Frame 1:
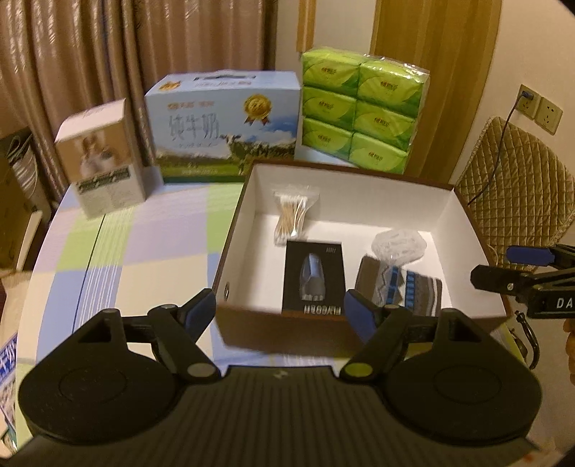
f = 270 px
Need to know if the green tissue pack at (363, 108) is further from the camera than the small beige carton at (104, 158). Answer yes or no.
yes
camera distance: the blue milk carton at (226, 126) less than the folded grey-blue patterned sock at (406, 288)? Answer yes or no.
no
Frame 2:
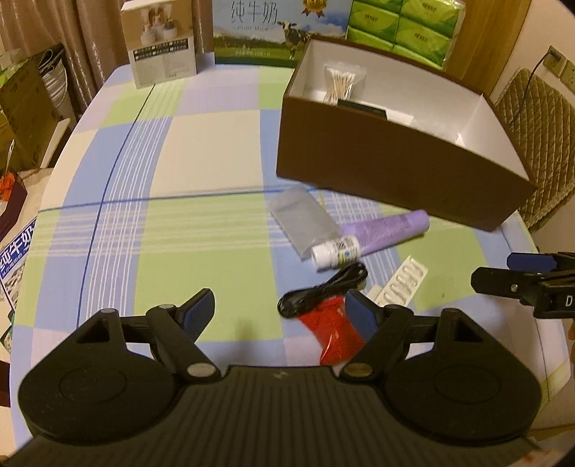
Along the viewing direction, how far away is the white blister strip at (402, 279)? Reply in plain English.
The depth of the white blister strip at (402, 279) is 22.7 cm.
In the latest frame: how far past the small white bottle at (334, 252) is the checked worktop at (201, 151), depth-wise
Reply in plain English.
Depth-wise, the checked worktop at (201, 151) exceeds the small white bottle at (334, 252) by 9.5 cm.
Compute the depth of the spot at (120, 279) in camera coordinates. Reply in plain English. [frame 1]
The spot at (120, 279) is at a depth of 35.9 cm.
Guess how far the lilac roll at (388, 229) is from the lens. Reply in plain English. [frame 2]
The camera is separated from the lilac roll at (388, 229) by 28.5 cm.
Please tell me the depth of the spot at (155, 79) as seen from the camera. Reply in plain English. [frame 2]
The distance between the camera and the spot at (155, 79) comes out to 43.9 cm.
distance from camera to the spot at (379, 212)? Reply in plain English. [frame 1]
The camera is separated from the spot at (379, 212) by 43.8 cm.
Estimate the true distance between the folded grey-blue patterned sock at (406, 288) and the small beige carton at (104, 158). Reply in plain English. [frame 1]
The folded grey-blue patterned sock at (406, 288) and the small beige carton at (104, 158) are 52.8 cm apart.
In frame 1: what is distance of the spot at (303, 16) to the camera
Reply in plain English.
The range from the camera to the spot at (303, 16) is 69.4 cm.
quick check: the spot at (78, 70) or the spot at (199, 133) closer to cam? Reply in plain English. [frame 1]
Of the spot at (78, 70) and the spot at (199, 133), the camera is closer to the spot at (199, 133).
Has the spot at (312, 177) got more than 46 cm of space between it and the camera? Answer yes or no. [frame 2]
no
